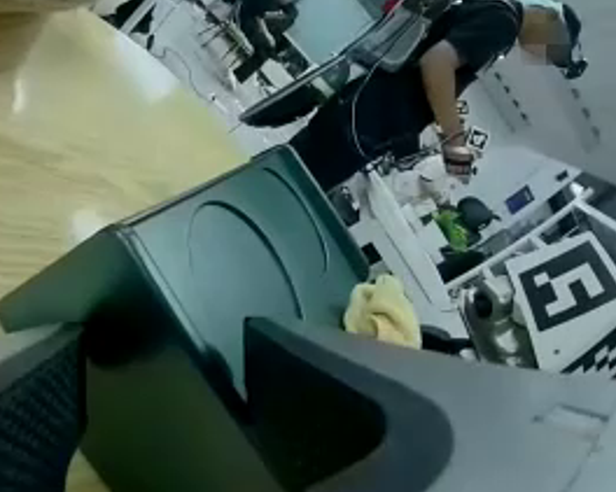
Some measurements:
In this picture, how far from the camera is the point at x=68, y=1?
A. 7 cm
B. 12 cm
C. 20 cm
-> B. 12 cm
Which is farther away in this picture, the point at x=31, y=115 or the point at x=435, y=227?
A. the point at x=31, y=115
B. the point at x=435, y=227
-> B. the point at x=435, y=227
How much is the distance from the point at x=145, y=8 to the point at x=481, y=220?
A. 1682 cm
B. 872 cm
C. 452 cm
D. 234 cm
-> D. 234 cm
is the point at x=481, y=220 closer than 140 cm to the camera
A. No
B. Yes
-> A. No
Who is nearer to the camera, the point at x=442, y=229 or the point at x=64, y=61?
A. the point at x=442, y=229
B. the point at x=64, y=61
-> B. the point at x=64, y=61
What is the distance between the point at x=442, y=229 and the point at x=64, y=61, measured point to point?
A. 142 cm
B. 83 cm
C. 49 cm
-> A. 142 cm
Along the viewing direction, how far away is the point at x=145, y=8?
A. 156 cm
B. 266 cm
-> A. 156 cm
